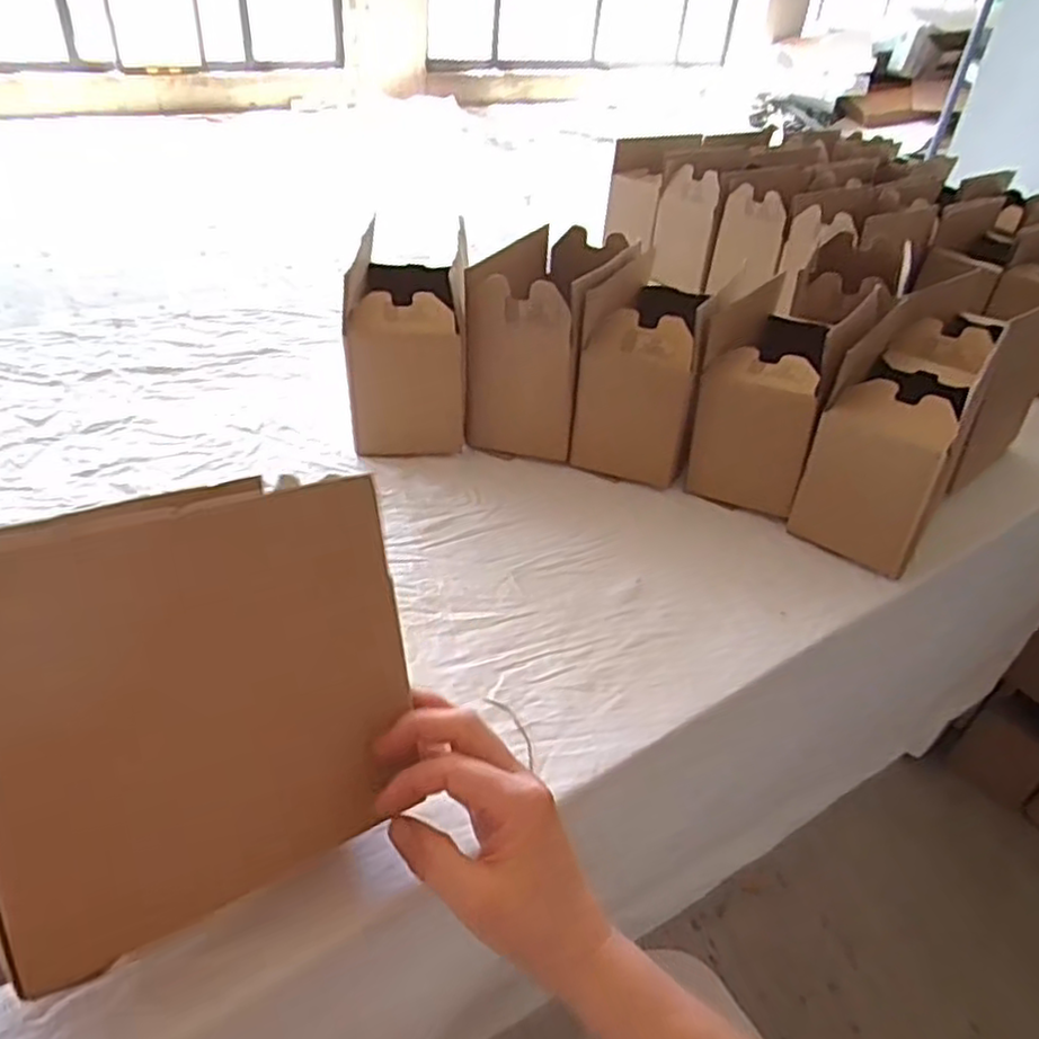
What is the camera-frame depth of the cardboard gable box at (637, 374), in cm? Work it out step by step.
Opposite edges: (648, 285), (624, 481)
Real span across the view ~ 20.7 cm
Span in the image = sqrt((648 - 624)**2 + (481 - 285)**2) = 197 px
Focal length ~ 770 px
Distance from the camera = focal length * real span / span in the image = 770 * 20.7 / 197 = 80.9 cm
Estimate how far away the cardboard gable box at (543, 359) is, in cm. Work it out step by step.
Opposite edges: (575, 227), (495, 454)
Real span across the view ~ 25.7 cm
Span in the image = sqrt((575 - 495)**2 + (454 - 227)**2) = 241 px
Distance from the camera = focal length * real span / span in the image = 770 * 25.7 / 241 = 82.1 cm
